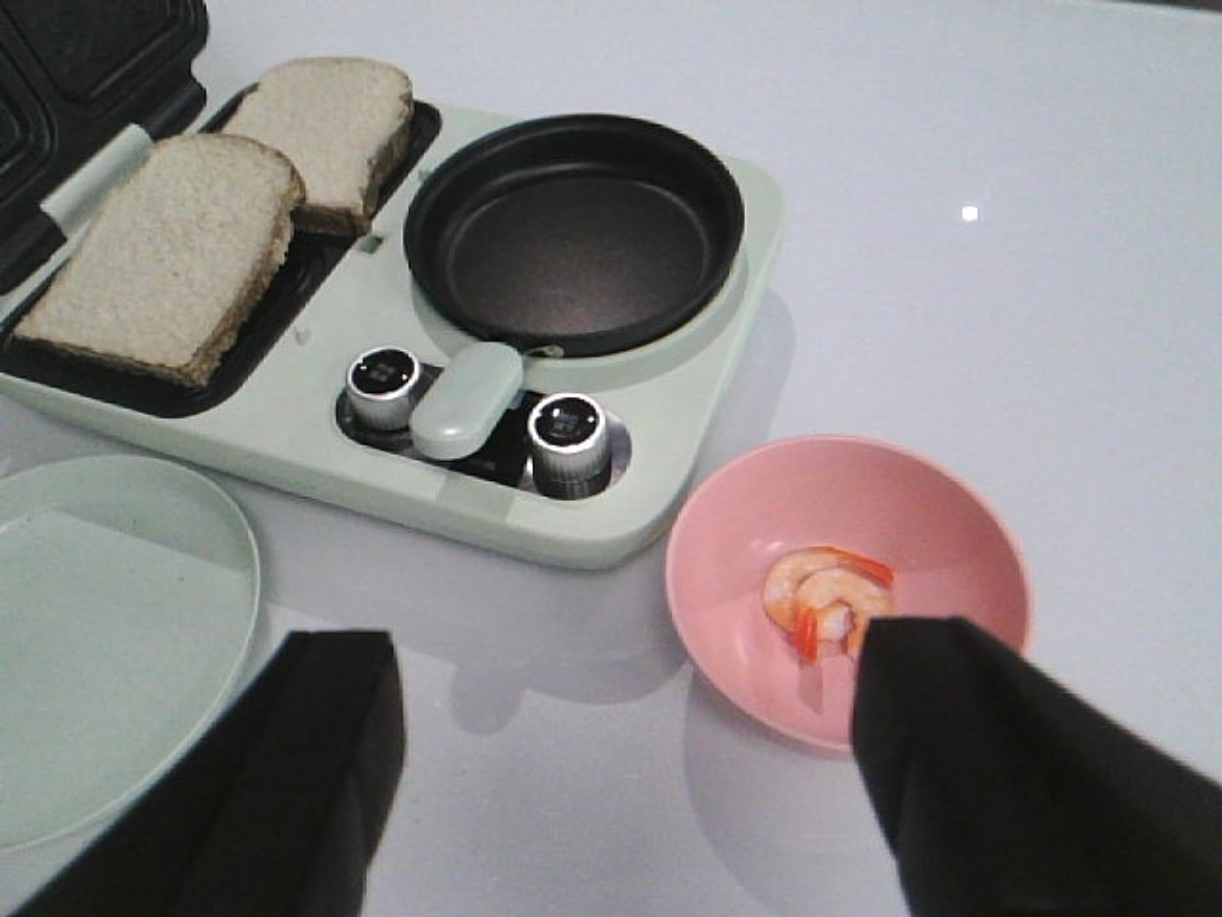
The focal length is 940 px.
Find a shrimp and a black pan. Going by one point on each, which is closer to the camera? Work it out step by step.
Shrimp: at (825, 593), depth: about 38.4 cm
Black pan: at (569, 234), depth: about 48.2 cm
Comparison: 38.4 < 48.2
Closer: shrimp
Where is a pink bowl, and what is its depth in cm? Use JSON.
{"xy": [867, 497], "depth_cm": 39.2}
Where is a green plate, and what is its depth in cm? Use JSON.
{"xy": [128, 554], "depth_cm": 43.7}
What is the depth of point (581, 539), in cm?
36.7
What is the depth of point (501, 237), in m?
0.483
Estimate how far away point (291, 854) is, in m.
0.073
